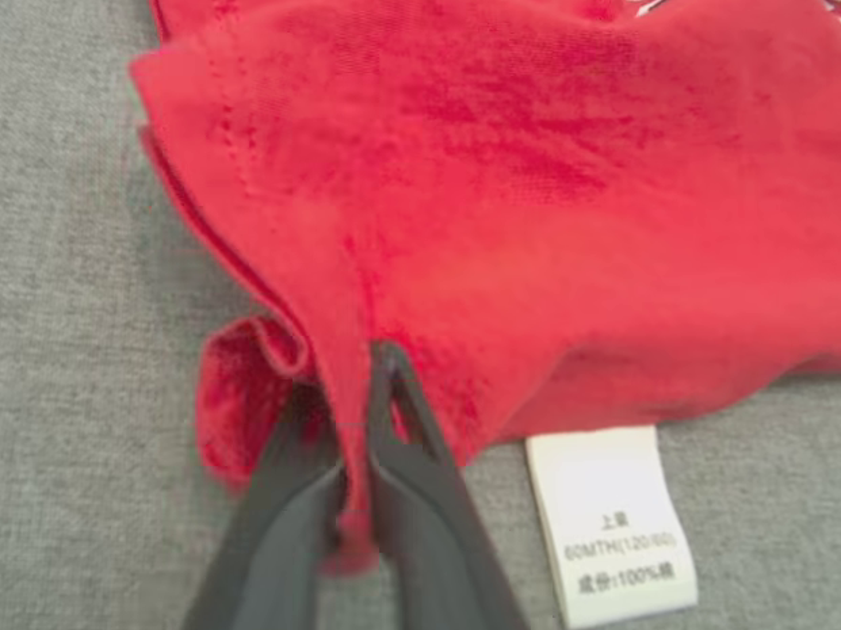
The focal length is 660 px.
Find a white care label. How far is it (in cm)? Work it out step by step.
Location: (611, 523)
Endpoints: (591, 430), (634, 618)
Size in pixels = √((634 − 591)² + (618 − 430)²) = 193 px
Physical size ≈ 3.1 cm
Depth = focal length × physical size / size in pixels = 660 × 3.1 / 193 = 10.6 cm
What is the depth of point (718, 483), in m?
0.120
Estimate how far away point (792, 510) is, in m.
0.120
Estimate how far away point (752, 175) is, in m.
0.158
